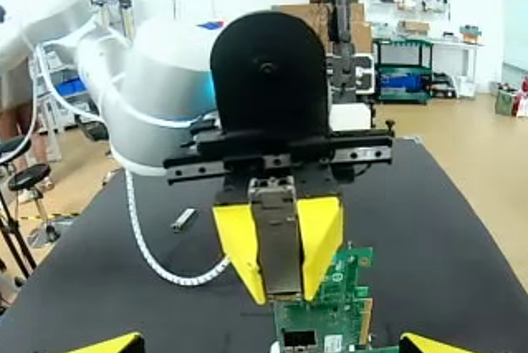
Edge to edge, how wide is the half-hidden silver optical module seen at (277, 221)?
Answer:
1.6 cm
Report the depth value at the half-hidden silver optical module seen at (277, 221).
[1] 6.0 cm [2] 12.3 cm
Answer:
2
